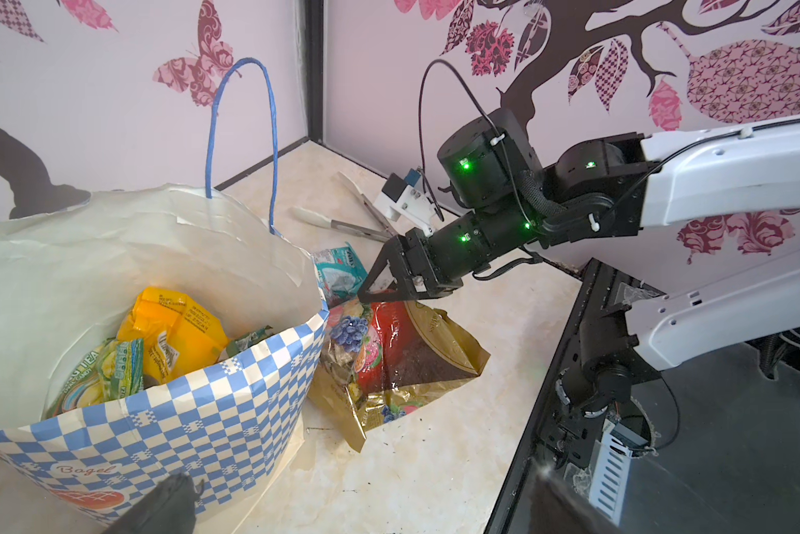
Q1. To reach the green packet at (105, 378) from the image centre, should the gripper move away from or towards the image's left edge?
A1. Towards

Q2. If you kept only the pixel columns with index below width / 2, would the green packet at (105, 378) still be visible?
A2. Yes

